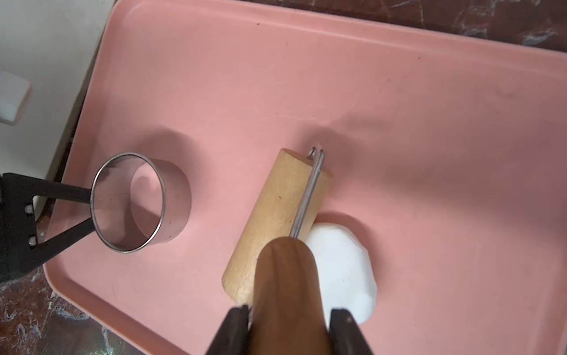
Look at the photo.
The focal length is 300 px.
I want to know how far the rolling pin at x=277, y=223 is from the camera. 18.4 cm
how far is it the pink tray at x=423, y=111 to the rolling pin at x=277, y=223 11.8 cm
camera to the spot at pixel x=389, y=157 distance pls 20.2 cm
does the camera sit more than 32 cm from the pink tray at x=423, y=111 nope
I'd like to know which is nearer the camera: the spot at pixel x=17, y=304 or the spot at pixel x=163, y=116. the spot at pixel x=163, y=116
Would you say the spot at pixel x=364, y=261 or the spot at pixel x=117, y=169 is farther from the camera? the spot at pixel x=117, y=169
Calculate the distance from the spot at pixel x=17, y=304 to the spot at pixel x=385, y=185. 37.2 cm
